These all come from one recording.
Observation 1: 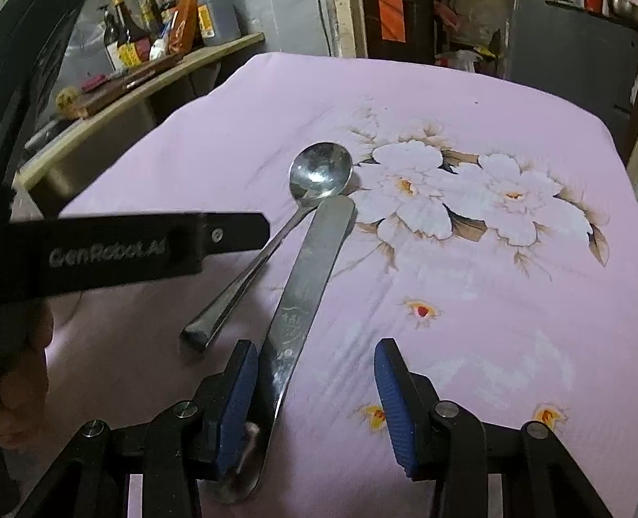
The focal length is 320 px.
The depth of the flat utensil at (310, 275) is 0.153 m.
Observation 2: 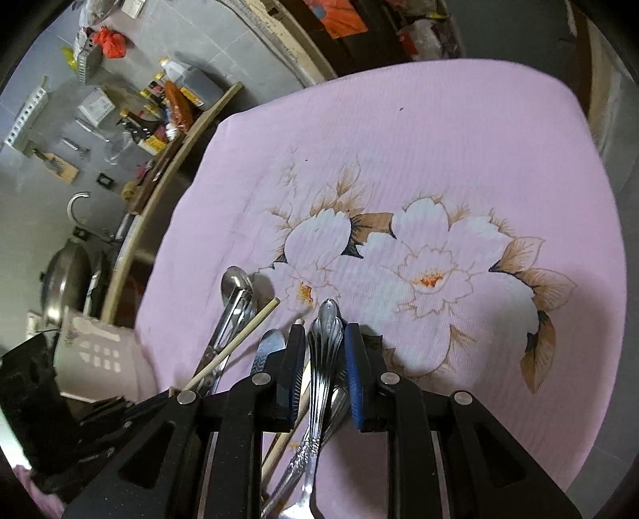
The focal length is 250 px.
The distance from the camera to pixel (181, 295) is 0.232 m.
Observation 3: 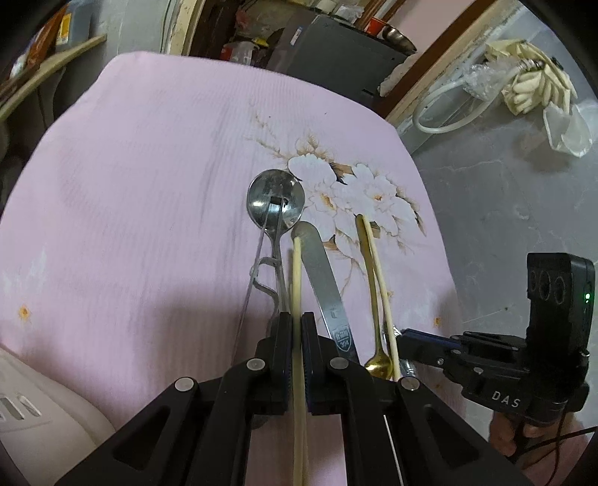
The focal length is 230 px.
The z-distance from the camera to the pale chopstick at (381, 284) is 0.171 m.
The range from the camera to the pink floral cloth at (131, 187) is 0.125 m.
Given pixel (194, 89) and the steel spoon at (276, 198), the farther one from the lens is pixel (194, 89).
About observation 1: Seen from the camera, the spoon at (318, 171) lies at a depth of 0.192 m.
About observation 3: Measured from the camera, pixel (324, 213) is 0.187 m away.
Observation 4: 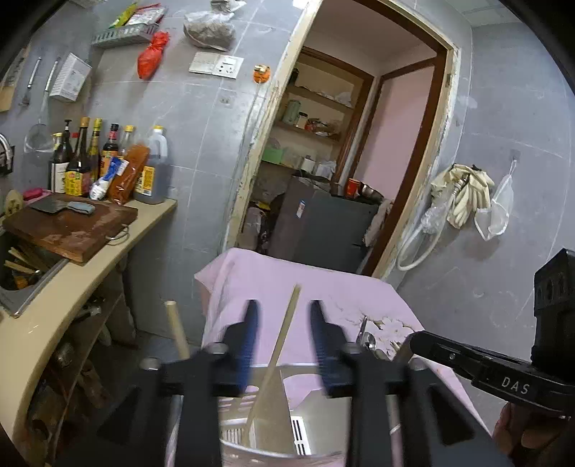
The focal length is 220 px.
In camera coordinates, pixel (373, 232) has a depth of 1.241 m.
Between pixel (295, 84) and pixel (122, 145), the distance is 1.699 m.
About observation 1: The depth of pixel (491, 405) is 0.099 m.
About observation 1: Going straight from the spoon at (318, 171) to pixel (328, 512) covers 0.177 m.
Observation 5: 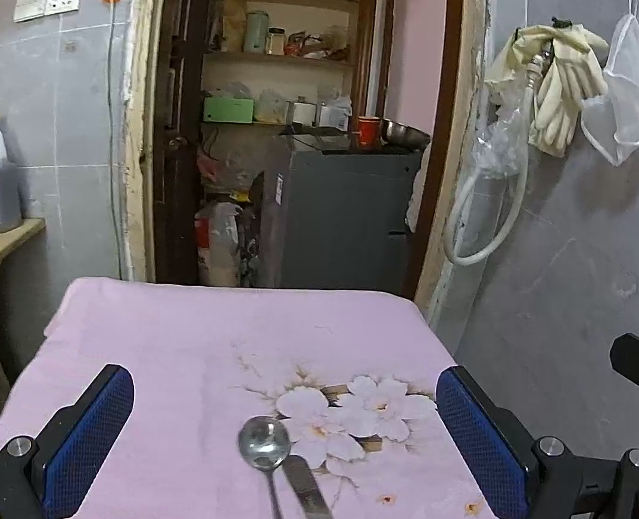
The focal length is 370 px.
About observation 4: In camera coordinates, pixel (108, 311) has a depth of 0.589 m.
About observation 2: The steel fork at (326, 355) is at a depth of 0.117 m.
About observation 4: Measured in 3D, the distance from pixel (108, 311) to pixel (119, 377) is 0.379 m.
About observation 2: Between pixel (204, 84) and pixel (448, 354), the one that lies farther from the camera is pixel (204, 84).
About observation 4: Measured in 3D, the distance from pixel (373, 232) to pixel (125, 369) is 1.523 m.
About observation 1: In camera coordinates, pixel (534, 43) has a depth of 0.591 m.
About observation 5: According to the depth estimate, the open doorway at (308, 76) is 1.834 m from the camera.
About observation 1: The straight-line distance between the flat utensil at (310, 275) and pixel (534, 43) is 0.974 m.
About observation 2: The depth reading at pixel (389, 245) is 0.130 m.
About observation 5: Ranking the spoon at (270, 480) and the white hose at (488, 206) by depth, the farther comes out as the white hose.
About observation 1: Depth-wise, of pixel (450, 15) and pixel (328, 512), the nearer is pixel (328, 512).
